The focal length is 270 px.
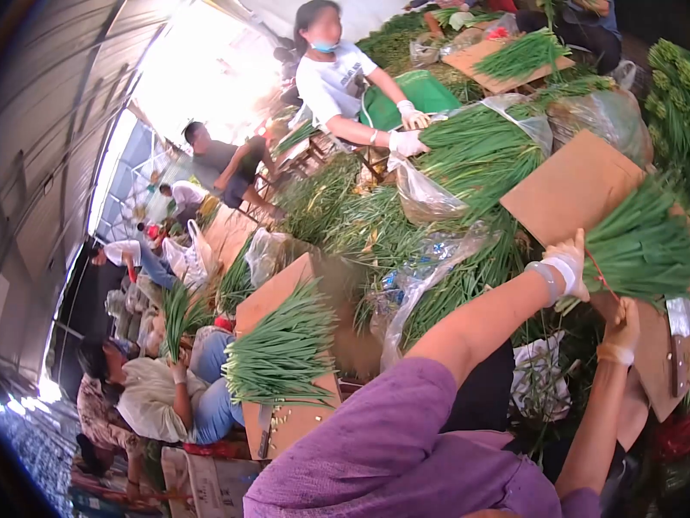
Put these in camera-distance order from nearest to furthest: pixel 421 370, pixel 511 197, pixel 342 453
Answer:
1. pixel 342 453
2. pixel 421 370
3. pixel 511 197

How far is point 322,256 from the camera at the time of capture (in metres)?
1.422

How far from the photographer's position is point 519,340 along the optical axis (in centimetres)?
58.9

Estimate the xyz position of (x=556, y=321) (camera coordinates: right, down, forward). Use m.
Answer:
(0.599, 0.186, 0.567)

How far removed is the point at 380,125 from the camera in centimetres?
106.3

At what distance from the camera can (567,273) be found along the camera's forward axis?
297 mm

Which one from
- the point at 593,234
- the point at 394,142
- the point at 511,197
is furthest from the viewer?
the point at 394,142

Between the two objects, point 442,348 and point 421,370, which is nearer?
point 421,370

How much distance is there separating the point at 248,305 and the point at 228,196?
117.9 centimetres

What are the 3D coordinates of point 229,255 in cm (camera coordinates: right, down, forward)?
(-108.3, -2.4, 230.8)

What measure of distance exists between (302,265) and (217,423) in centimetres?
78.7

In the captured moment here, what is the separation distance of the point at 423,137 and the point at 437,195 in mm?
235

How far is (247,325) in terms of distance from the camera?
37.51 inches

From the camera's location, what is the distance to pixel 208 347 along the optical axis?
108.9 cm

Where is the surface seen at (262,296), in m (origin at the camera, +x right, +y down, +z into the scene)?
(-0.315, 0.142, 0.965)

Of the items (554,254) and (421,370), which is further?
(554,254)

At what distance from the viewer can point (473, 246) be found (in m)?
0.758

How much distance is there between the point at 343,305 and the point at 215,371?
0.702 m

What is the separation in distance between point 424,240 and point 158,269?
2.803m

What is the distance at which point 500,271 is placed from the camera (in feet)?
2.127

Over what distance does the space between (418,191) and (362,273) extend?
539 millimetres

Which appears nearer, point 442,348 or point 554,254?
point 442,348

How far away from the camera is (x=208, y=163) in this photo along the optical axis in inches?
65.82
